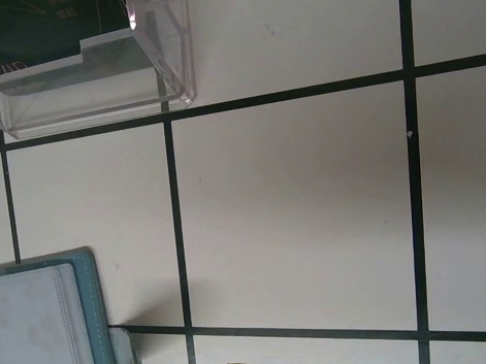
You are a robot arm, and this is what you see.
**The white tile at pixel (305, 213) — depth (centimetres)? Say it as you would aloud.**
Seventeen centimetres.

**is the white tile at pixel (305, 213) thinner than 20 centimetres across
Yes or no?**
Yes.

